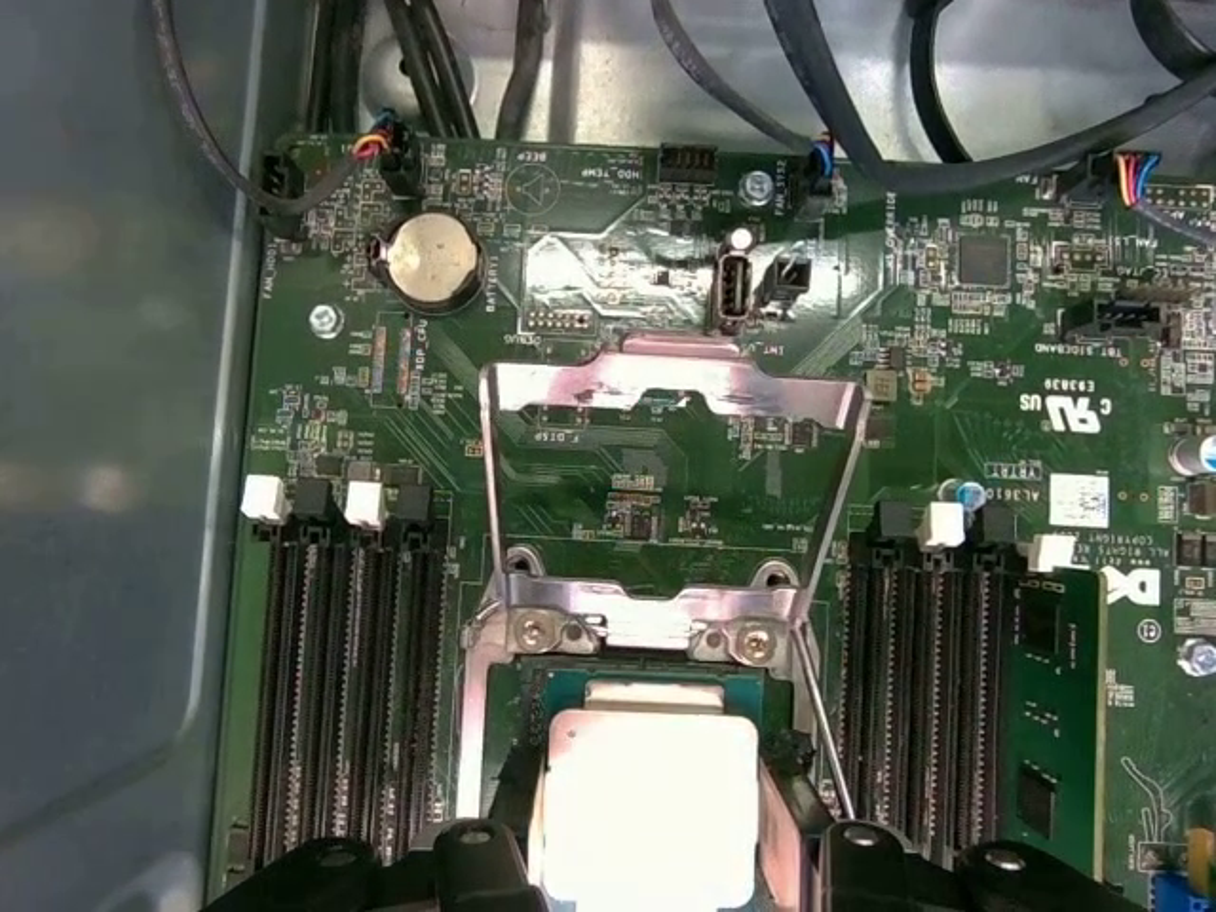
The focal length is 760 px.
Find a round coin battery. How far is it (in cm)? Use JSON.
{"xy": [434, 257], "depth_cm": 16.3}
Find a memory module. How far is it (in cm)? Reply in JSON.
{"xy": [1055, 705], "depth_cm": 14.1}
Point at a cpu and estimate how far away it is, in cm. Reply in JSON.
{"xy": [646, 800], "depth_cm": 15.0}
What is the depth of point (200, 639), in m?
0.156
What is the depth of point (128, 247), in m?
0.128
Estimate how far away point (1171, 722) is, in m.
0.162
